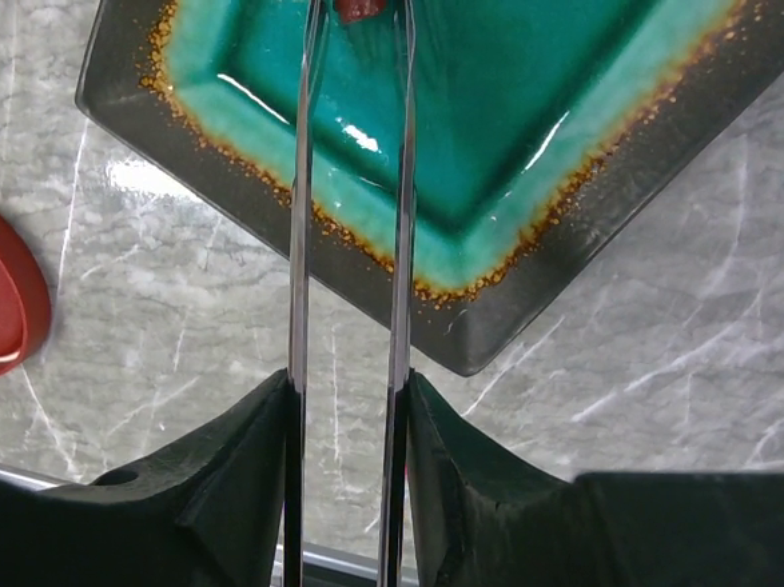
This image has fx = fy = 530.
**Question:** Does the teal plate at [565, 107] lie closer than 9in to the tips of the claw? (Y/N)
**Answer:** Y

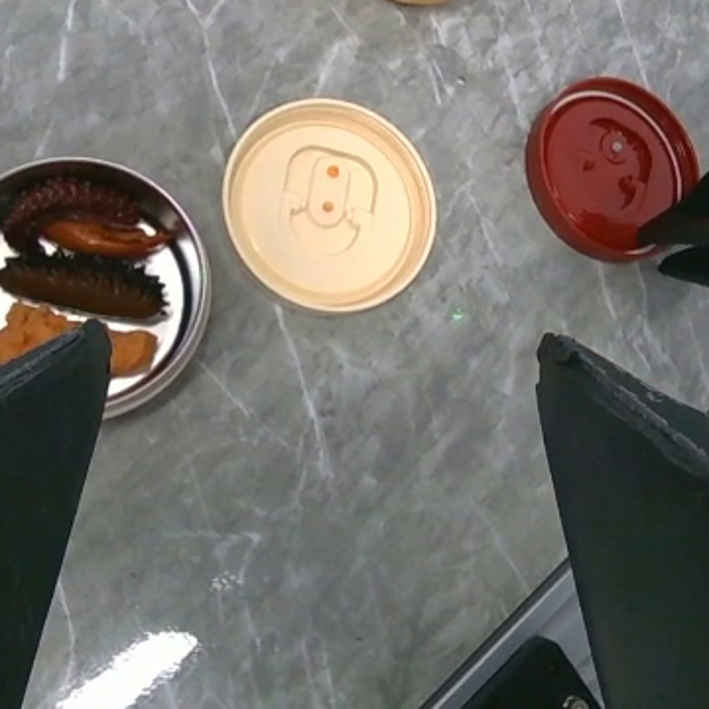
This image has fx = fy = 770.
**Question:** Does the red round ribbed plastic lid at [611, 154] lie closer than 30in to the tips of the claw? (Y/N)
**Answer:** Y

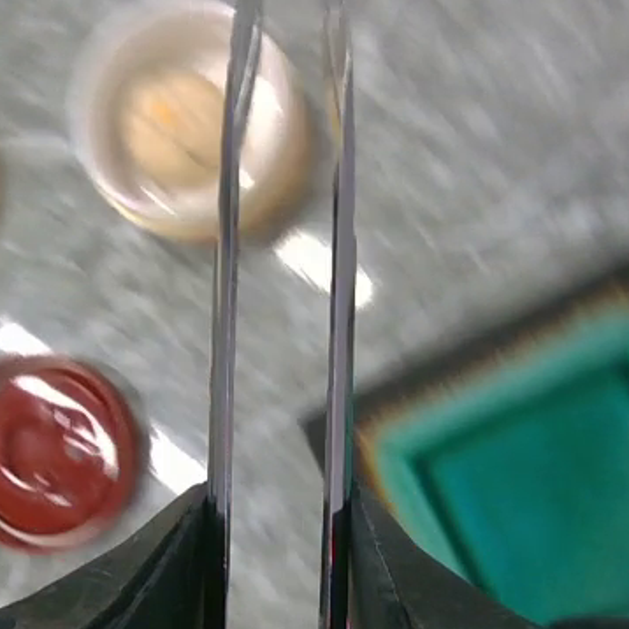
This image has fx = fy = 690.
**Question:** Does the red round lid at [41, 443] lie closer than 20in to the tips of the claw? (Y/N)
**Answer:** Y

